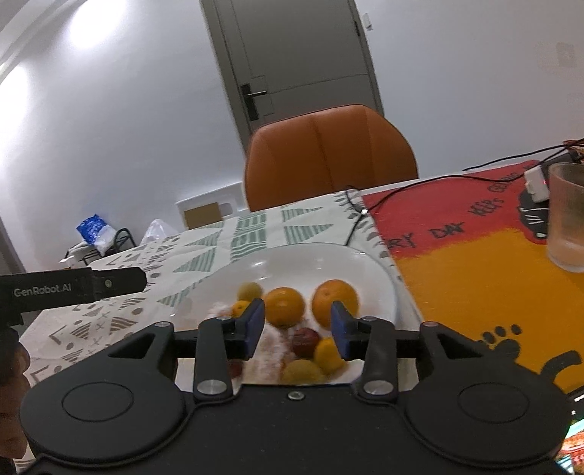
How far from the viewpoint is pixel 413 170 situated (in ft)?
2.35

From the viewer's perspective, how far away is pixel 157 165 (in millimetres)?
1671

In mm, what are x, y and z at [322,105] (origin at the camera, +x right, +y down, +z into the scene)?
(181, -783, 1556)

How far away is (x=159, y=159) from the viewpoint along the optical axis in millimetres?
1652

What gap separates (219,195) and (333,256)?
1.57 metres

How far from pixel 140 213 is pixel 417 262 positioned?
1.94 meters

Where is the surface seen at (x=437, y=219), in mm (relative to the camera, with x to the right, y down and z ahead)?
(208, -26, 367)

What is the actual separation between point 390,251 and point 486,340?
6.72 inches

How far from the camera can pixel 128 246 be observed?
1.84 meters

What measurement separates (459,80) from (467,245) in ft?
2.56

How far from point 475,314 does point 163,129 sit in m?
1.84

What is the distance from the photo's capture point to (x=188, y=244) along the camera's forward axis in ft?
1.65

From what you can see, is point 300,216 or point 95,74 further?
point 95,74

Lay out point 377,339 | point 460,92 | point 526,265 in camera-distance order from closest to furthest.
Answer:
point 377,339 < point 526,265 < point 460,92

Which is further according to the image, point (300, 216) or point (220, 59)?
point (220, 59)

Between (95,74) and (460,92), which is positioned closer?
(460,92)

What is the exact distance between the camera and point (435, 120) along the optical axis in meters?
1.01

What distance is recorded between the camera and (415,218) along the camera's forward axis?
1.276 feet

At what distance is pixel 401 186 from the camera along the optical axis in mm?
514

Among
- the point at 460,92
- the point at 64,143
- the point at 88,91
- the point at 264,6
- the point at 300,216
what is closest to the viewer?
the point at 300,216

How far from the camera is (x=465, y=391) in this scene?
0.05 metres

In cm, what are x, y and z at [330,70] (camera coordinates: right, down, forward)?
(22.7, -99.1, 146.3)

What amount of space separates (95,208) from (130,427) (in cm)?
226.8
